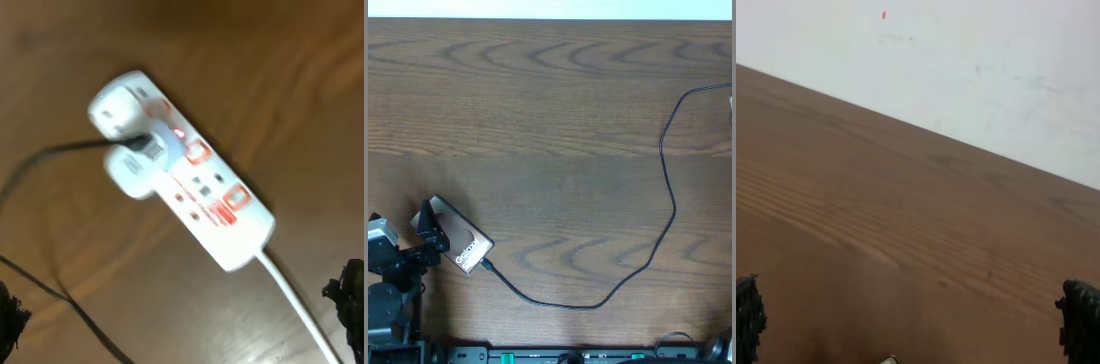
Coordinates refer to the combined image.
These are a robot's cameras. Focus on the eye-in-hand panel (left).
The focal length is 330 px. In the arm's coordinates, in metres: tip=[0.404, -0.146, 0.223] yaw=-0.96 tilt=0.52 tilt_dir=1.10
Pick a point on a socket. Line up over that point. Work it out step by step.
Socket: pixel (193, 180)
Going straight down, the gripper lands at: (224, 225)
Gap right in the image ≈ -0.029 m
Gap up in the image ≈ 0.039 m
Image right, in the arm's axes = (cos(yaw), sin(yaw)) = (cos(-0.96), sin(-0.96)) = (0.574, -0.819)
Image up, in the arm's axes = (-sin(yaw), cos(yaw)) = (0.819, 0.574)
Move = gap right · image right + gap up · image up = -0.029 · (0.574, -0.819) + 0.039 · (0.819, 0.574) = (0.015, 0.046) m
New position = tip + move = (0.404, -0.146) + (0.015, 0.046) = (0.419, -0.100) m
Distance to move = √(0.015² + 0.046²) = 0.048 m
Lined up before moving (within 0.02 m)? 0.048 ≥ 0.02, so no
